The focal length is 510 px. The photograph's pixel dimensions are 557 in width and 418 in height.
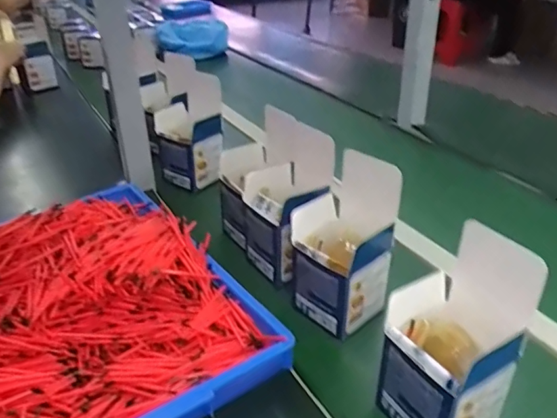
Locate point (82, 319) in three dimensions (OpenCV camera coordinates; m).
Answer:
(-0.196, 0.111, 0.508)

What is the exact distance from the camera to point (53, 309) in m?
0.508

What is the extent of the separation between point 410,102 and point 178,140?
508 mm

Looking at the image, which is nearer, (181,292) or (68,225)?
(181,292)

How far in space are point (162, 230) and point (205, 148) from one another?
0.330 meters

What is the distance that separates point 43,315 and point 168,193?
1.626 feet

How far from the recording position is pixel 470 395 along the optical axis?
404mm

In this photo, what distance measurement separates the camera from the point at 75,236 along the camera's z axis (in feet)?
1.920

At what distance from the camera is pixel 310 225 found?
602mm

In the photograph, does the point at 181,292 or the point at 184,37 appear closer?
the point at 181,292

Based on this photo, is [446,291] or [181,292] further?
[181,292]

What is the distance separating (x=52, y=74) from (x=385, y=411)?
1.110m

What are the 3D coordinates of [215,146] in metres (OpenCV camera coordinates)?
(-0.115, -0.113, 0.918)

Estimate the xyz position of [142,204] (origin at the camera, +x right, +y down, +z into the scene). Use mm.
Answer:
(-191, -7, 710)

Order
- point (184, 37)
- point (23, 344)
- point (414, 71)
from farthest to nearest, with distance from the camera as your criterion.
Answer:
point (184, 37) → point (414, 71) → point (23, 344)

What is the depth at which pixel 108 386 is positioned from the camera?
18.57 inches

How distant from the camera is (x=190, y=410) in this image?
0.439 metres

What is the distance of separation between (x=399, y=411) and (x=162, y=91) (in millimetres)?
802

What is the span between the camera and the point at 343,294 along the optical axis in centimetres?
54.0

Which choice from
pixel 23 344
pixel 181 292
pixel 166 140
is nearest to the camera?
pixel 23 344

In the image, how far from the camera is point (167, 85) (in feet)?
3.447

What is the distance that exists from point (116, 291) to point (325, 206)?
25.4cm

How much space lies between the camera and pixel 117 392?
472mm
